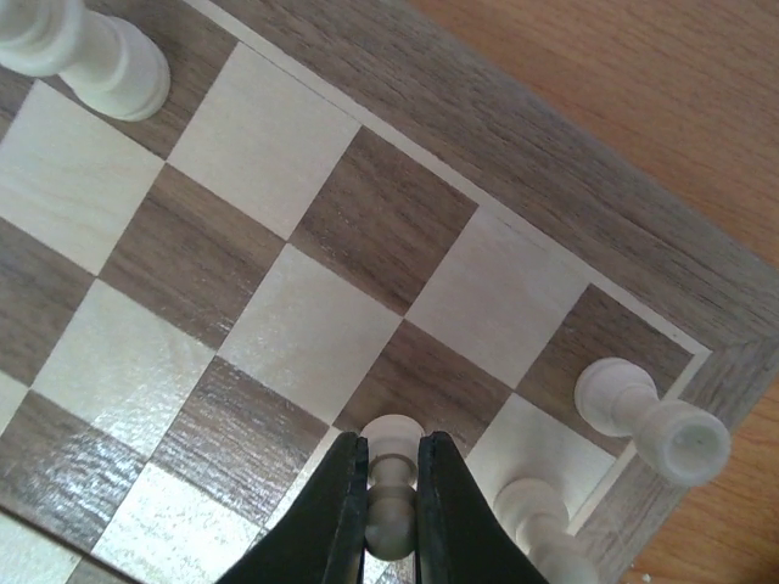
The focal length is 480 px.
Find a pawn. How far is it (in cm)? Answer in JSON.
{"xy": [679, 438], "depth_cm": 7.9}
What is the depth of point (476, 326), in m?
0.107
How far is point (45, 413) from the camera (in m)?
0.106
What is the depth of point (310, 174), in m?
0.102
